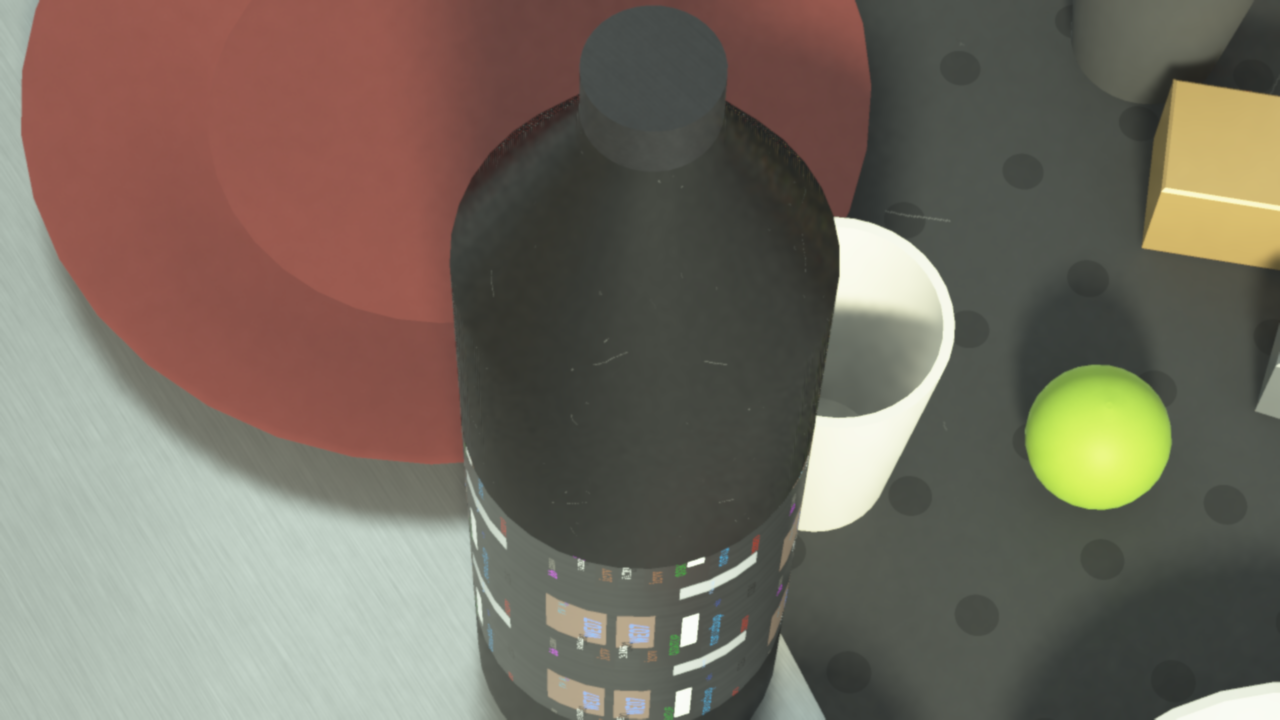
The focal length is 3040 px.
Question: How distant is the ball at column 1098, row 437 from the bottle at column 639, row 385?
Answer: around 259 mm

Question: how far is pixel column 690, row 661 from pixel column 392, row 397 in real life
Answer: around 158 mm

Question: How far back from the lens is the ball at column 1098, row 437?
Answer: around 877 mm

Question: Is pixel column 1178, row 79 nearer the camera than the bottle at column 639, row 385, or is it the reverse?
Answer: the bottle at column 639, row 385

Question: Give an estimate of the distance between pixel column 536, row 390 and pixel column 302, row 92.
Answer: around 327 mm

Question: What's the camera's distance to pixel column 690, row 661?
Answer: around 795 mm

